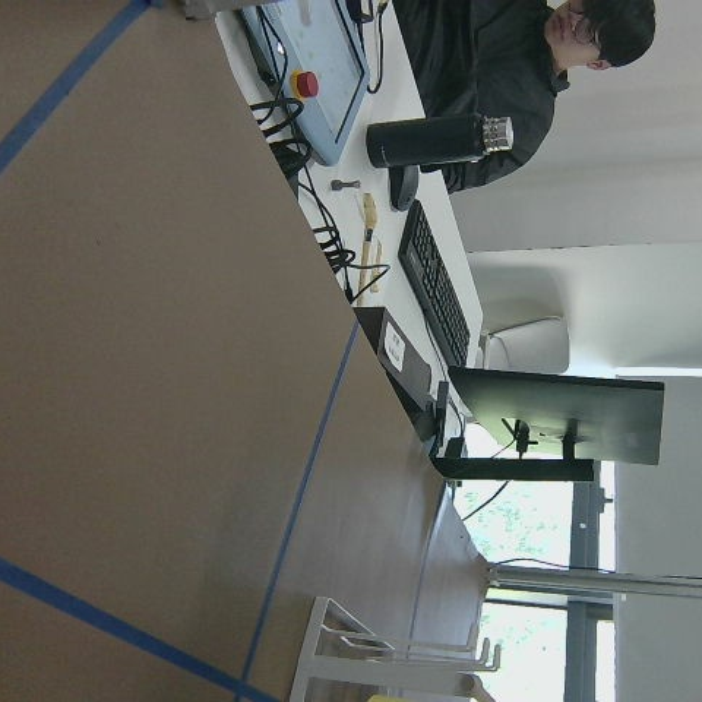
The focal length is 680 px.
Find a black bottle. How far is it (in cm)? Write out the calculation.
Pixel: (461, 138)
Opposite edges: (368, 147), (512, 132)
Span in the image = sqrt((512 - 368)^2 + (147 - 132)^2) = 145 px
True span: about 22.8 cm
Depth = focal length * true span / span in the image = 680 * 22.8 / 145 = 106.9 cm
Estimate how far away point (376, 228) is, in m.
1.115
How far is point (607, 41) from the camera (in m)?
1.568
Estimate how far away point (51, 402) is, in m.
0.386
